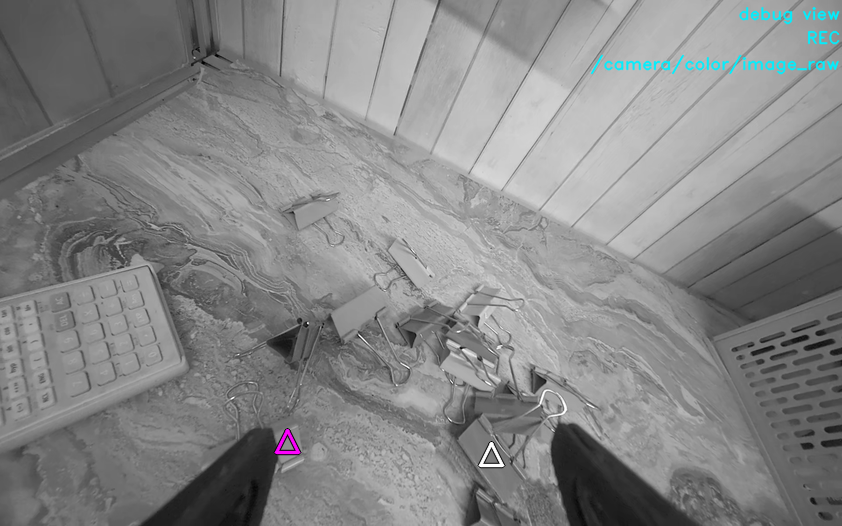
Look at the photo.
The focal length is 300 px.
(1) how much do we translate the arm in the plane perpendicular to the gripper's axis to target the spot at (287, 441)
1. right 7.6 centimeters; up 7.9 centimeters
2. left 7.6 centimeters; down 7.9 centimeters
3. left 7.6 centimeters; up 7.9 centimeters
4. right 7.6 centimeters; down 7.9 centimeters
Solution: 2
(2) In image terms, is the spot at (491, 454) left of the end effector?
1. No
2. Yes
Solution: 1
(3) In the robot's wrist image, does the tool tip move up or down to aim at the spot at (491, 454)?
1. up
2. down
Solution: 2
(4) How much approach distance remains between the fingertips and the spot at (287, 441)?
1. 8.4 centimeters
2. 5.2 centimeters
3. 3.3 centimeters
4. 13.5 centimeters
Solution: 2
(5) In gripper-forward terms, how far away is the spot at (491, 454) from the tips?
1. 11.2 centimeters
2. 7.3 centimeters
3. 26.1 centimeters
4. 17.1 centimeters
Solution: 2
